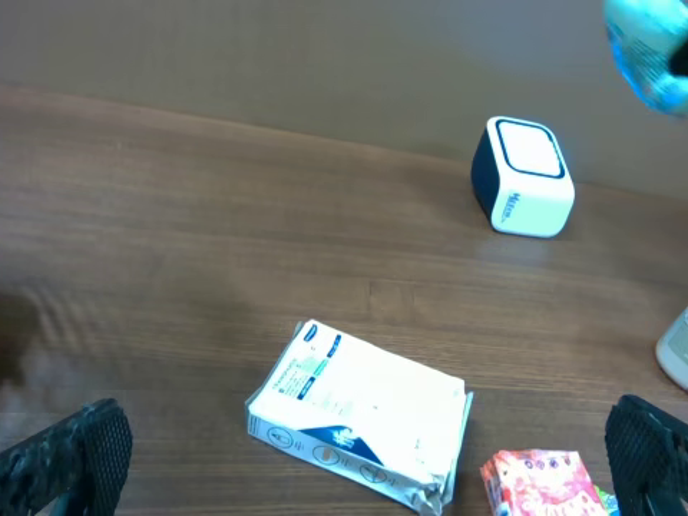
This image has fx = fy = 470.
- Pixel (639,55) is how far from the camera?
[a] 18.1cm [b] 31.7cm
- b
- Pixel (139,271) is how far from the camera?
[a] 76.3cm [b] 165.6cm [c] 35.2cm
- c
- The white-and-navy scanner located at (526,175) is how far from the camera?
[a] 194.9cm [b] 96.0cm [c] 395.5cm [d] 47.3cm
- d
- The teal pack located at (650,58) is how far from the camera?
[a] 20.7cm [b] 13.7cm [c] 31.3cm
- c
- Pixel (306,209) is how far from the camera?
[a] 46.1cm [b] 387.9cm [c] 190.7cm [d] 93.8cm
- a
